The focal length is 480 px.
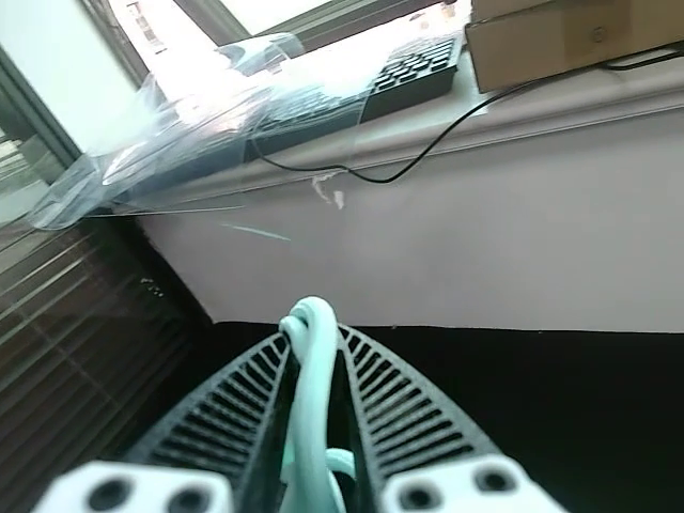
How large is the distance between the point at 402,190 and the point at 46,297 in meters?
0.49

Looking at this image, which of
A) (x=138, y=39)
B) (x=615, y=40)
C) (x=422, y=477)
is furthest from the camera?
(x=138, y=39)

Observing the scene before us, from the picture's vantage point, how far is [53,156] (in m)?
0.63

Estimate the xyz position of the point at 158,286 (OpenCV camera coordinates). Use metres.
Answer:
(-0.278, 0.056, 0.754)

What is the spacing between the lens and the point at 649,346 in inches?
19.11

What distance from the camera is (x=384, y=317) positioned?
0.62 m

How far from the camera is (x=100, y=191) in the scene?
57.7cm

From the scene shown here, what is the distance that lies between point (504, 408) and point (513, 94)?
318 millimetres

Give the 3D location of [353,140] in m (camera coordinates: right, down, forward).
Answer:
(0.015, -0.106, 0.466)

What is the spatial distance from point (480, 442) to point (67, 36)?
0.75m

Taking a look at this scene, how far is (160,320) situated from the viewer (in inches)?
30.06

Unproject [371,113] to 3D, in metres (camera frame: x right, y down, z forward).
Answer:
(0.032, -0.133, 0.471)

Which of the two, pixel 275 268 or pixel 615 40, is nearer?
pixel 615 40

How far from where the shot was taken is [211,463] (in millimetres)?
85

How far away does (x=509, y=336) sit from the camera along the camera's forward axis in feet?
1.91

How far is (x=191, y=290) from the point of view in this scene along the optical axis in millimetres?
759

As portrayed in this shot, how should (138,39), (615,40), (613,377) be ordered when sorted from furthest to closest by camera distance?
(138,39), (613,377), (615,40)

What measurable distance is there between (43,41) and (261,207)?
0.36 m

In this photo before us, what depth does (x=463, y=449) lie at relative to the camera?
3.35 inches

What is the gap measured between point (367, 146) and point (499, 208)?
0.13 metres

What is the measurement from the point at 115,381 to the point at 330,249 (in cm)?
38.7

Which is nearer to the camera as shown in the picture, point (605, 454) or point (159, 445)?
point (159, 445)

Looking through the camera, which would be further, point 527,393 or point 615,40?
point 527,393
